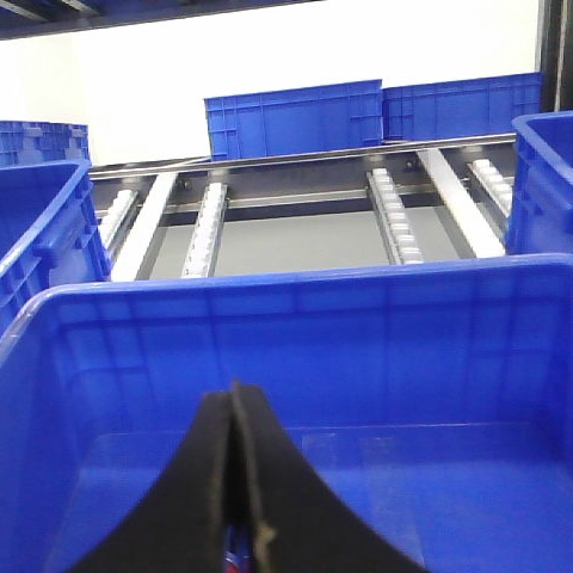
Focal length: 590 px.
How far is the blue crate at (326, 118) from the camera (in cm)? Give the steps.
Real size ≈ 42.2 cm
Edges: (209, 130), (380, 112)
Apparent size = √((380 - 209)² + (130 - 112)²) = 172 px
Depth = focal length × real size / apparent size = 590 × 42.2 / 172 = 144.8 cm
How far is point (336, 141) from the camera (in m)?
1.466
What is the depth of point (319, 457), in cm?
50.7
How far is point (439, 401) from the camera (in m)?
0.505
